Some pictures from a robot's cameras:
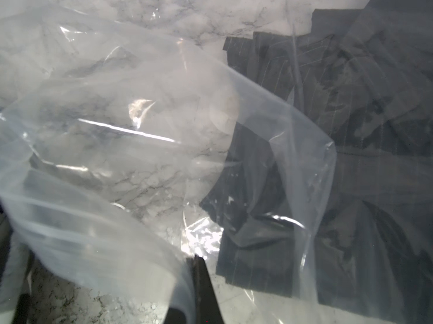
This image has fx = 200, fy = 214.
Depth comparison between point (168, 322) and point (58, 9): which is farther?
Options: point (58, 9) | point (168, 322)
point (58, 9)
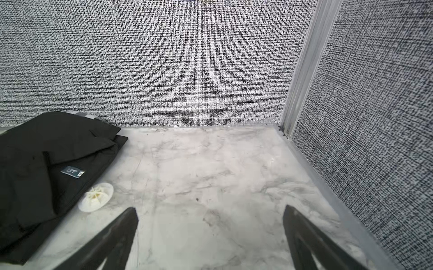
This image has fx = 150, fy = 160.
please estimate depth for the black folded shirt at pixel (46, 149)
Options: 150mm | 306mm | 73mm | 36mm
306mm
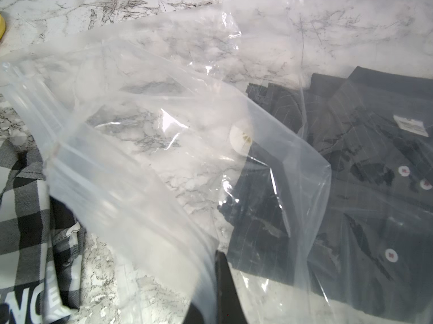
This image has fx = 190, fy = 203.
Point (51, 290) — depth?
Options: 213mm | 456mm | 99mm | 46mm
213mm
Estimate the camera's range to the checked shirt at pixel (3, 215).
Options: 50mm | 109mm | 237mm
237mm
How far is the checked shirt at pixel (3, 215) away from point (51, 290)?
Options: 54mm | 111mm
111mm
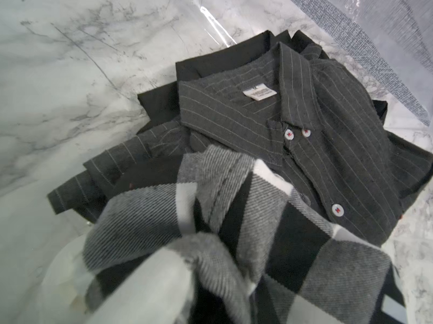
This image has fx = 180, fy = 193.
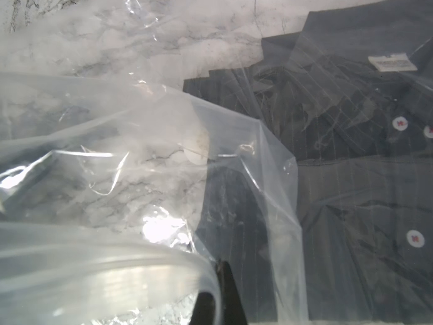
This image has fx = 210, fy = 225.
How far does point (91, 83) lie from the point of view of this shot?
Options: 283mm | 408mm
283mm
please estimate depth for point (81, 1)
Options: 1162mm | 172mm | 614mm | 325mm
325mm
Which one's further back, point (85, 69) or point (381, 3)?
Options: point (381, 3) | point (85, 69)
point (85, 69)
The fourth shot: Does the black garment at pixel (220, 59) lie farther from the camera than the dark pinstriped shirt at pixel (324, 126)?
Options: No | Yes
Yes
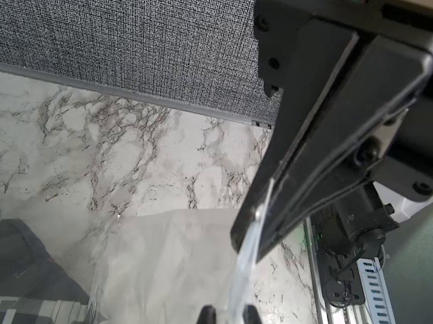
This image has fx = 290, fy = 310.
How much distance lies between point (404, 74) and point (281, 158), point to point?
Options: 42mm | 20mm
42mm
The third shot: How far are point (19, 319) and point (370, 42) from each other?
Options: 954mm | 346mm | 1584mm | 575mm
575mm
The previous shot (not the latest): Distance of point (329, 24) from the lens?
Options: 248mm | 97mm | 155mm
248mm
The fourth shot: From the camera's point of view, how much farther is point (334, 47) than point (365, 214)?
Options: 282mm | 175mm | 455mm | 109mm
175mm
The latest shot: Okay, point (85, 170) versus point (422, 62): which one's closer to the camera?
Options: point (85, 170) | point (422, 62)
point (422, 62)
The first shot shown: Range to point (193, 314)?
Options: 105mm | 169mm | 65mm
65mm
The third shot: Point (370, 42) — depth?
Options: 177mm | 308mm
308mm
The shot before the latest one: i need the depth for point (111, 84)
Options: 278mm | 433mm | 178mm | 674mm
278mm
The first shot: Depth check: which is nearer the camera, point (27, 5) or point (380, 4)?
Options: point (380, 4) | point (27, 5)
point (380, 4)
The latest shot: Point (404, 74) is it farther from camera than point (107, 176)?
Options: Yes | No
No
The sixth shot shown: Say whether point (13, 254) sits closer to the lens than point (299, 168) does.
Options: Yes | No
No
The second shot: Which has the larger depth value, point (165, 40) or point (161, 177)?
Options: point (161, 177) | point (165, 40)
point (165, 40)
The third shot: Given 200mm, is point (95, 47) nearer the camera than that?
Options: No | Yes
No
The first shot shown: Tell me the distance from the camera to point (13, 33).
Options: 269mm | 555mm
269mm
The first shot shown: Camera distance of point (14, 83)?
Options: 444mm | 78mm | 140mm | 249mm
249mm
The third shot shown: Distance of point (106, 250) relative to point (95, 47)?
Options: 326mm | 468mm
326mm
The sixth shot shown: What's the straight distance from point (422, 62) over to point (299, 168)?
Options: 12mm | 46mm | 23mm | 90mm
46mm
